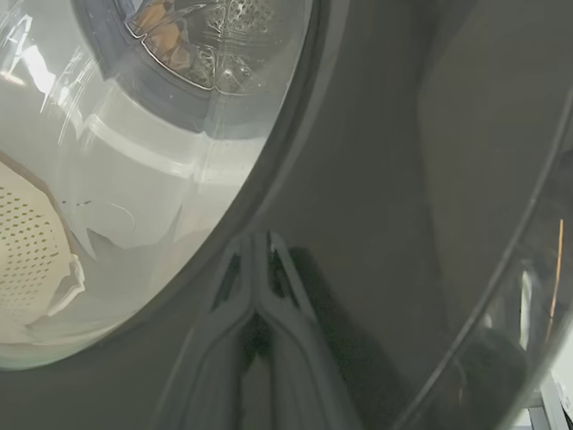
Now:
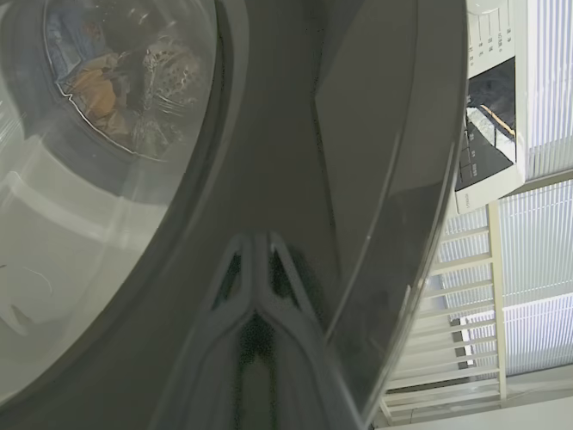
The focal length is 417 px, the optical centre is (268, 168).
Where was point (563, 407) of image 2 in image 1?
out of view
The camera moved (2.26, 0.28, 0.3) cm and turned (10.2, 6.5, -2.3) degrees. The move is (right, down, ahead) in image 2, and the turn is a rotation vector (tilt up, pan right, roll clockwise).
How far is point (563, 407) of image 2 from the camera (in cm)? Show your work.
Match in image 1: out of view, so can't triangulate
Estimated depth ≈ 178.2 cm
